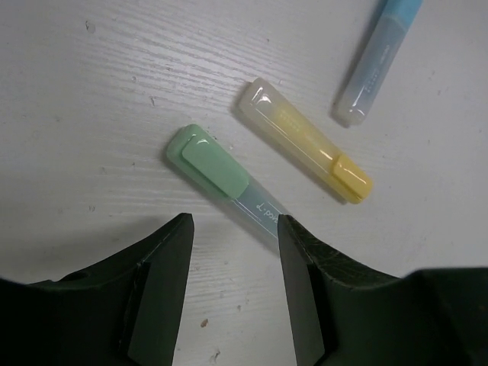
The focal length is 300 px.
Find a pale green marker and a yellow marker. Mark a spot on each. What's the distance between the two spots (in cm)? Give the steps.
Pale green marker: pixel (194, 152), depth: about 15.2 cm
Yellow marker: pixel (263, 104), depth: about 17.1 cm
Gap across the image: about 4.7 cm
Depth gap = 17.1 - 15.2 = 1.9 cm
Straight-line distance = sqrt(gap across the image^2 + depth gap^2) = sqrt(4.7^2 + 1.9^2) = 5.1 cm
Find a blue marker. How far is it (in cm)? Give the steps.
Location: (399, 14)
Opposite edges: (363, 52), (390, 65)
Size in the image = sqrt((390 - 363)^2 + (65 - 52)^2) = 30 px
Actual size: about 2.1 cm
Distance = focal length * actual size / size in the image = 300 * 2.1 / 30 = 21.0 cm
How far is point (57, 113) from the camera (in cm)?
13.5
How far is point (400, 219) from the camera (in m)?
0.265
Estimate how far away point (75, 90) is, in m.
0.137
